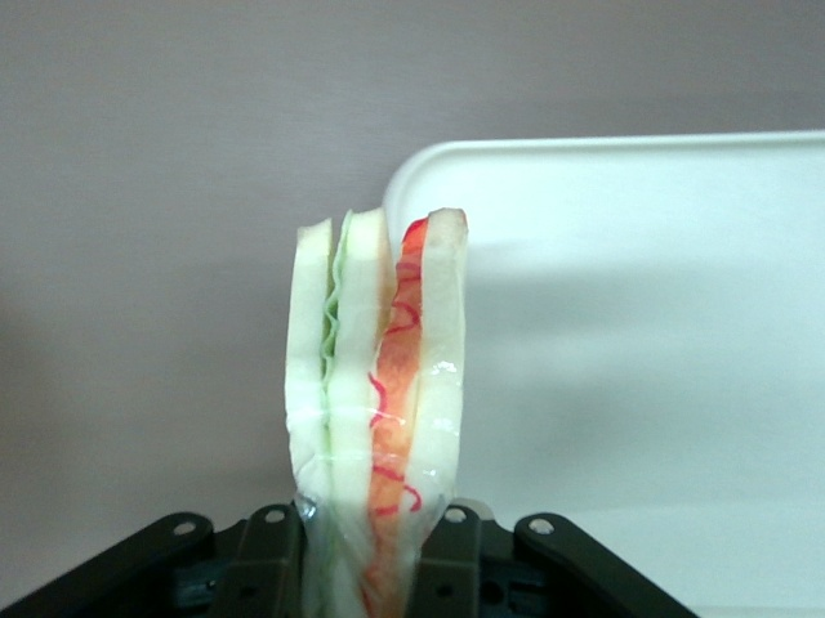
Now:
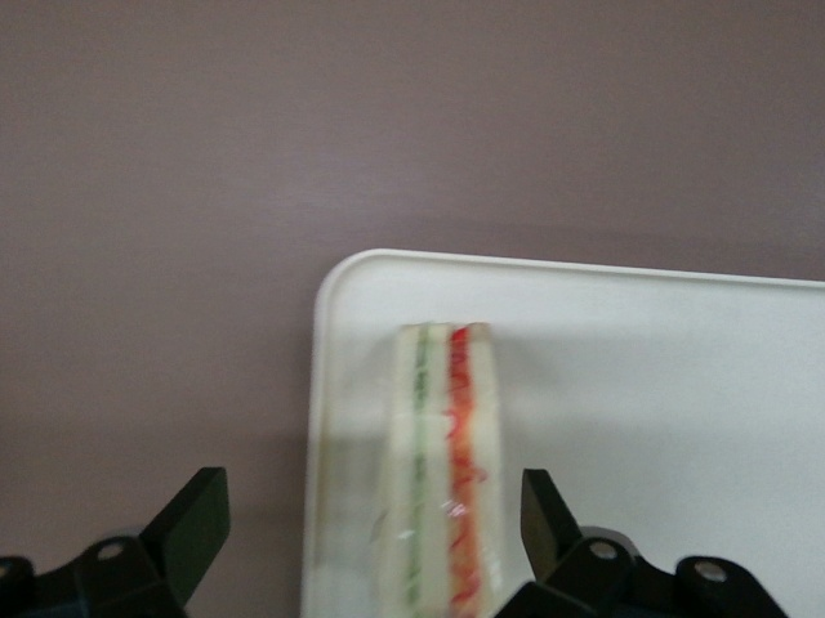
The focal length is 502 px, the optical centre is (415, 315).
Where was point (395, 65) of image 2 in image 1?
out of view
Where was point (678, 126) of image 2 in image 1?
out of view
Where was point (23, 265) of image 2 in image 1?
[49, 209]
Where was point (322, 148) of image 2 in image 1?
[363, 30]
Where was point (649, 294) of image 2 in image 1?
[771, 166]
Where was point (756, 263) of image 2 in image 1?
out of view
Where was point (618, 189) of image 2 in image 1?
[730, 37]
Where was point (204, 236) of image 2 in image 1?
[238, 153]
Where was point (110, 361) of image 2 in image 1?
[155, 306]
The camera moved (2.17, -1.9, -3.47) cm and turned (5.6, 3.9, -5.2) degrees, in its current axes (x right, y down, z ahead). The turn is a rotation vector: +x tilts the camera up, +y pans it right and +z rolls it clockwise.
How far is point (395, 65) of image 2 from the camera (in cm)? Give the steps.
Same point in image 1: out of view, so can't triangulate
Depth ≈ 26.6 cm
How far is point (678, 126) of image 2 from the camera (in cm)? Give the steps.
Same point in image 1: out of view, so can't triangulate
Depth ≈ 27.0 cm
